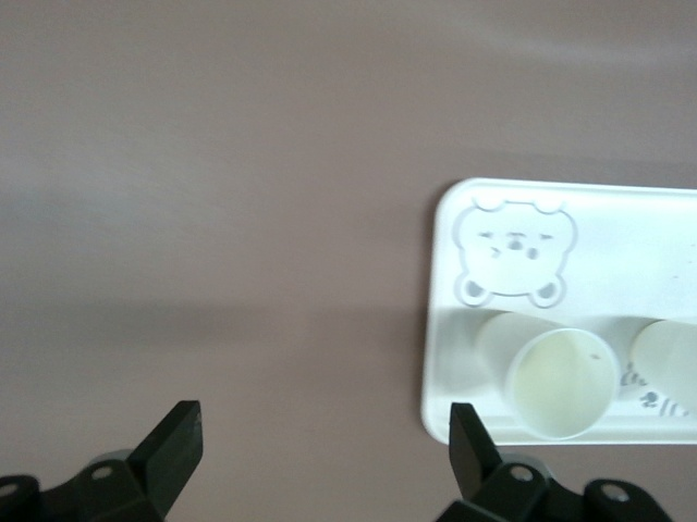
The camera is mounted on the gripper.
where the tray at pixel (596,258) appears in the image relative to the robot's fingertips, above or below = Above.
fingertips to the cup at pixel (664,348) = 30.1 centimeters.
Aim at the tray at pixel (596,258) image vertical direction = Up.
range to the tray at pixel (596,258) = 35.0 centimeters.
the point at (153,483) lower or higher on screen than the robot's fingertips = Lower.
